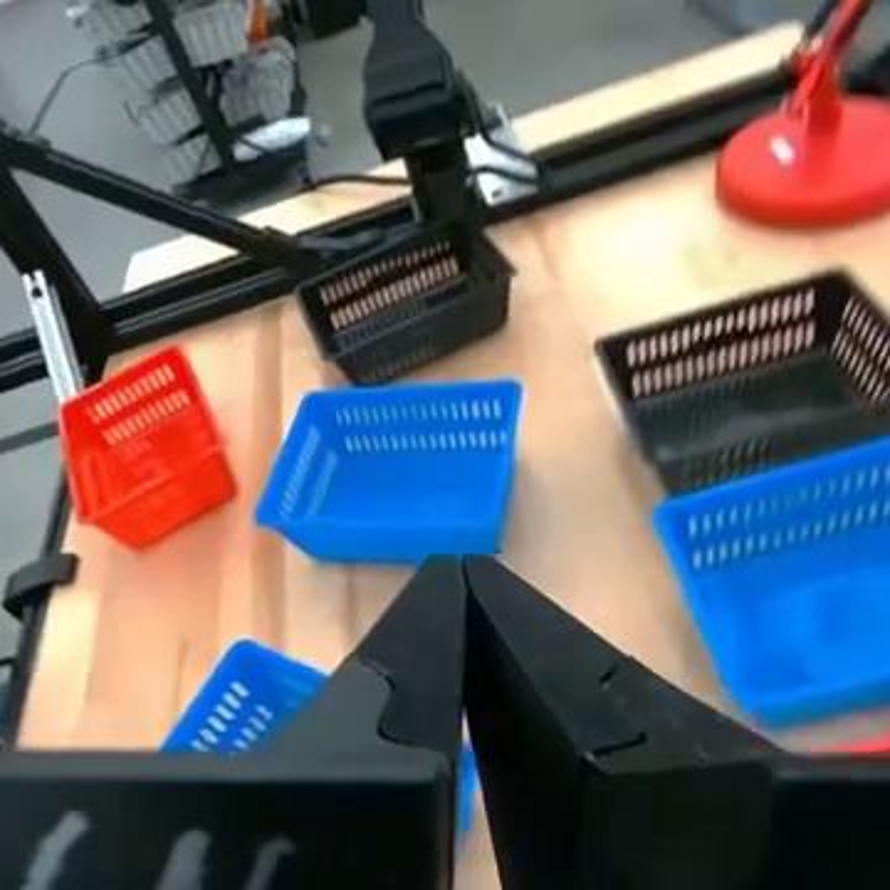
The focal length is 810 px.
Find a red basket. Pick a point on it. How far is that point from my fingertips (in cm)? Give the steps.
Where the fingertips would meet: pixel (460, 585), depth ≈ 10.9 cm
Red basket: pixel (142, 441), depth ≈ 65.6 cm
Ahead = object depth - fingertip depth = 65.6 - 10.9 = 54.7 cm
Right of the fingertips ≈ -20.7 cm
Down from the fingertips ≈ -2.4 cm
Distance = sqrt(ahead^2 + right^2 + down^2) = sqrt(54.7^2 + (-20.7)^2 + (-2.4)^2) = 58.5 cm
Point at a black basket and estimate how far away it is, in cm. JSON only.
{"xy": [784, 374], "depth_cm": 50.0}
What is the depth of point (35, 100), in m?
3.698
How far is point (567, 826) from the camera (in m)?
0.063
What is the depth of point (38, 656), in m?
0.539
